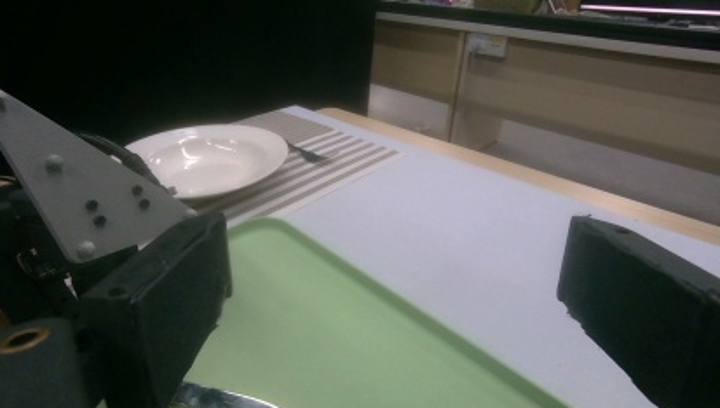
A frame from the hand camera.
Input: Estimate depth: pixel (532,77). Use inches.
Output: 42.2 in
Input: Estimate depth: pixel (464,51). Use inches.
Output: 45.4 in
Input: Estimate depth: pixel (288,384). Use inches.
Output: 9.7 in
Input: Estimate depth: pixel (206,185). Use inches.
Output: 17.9 in
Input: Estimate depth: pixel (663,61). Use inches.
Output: 34.6 in
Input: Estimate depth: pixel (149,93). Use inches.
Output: 25.9 in
